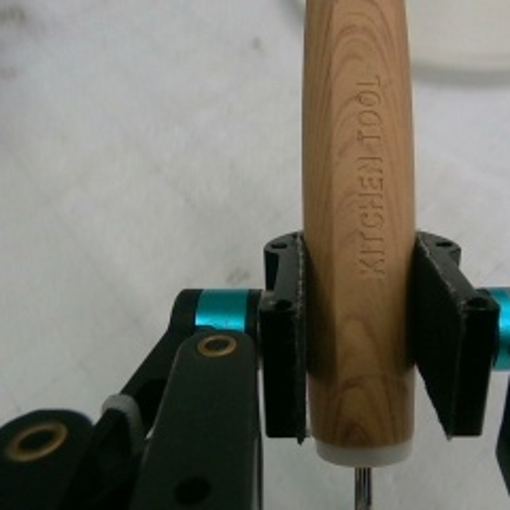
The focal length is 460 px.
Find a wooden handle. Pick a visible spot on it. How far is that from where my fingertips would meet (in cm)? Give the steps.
Where the fingertips would meet: pixel (346, 281), depth: about 11.2 cm
Wooden handle: pixel (360, 213), depth: about 8.6 cm
Ahead = object depth - fingertip depth = 8.6 - 11.2 = -2.6 cm
Right of the fingertips: about 0.1 cm
Down from the fingertips: about -1.4 cm
Distance = sqrt(ahead^2 + right^2 + down^2) = sqrt((-2.6)^2 + 0.1^2 + (-1.4)^2) = 3.0 cm
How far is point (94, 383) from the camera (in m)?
0.17
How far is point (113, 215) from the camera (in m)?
0.20
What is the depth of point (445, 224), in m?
0.19
